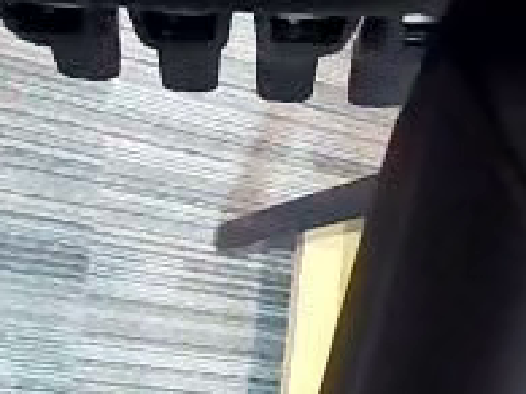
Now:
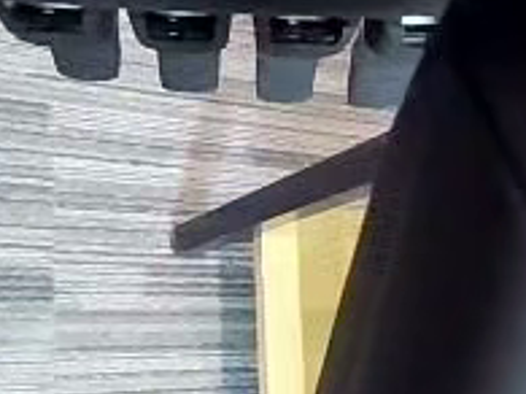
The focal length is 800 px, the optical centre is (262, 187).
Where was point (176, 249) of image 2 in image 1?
[219, 247]
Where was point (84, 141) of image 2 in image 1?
[141, 124]
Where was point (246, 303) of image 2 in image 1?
[283, 312]
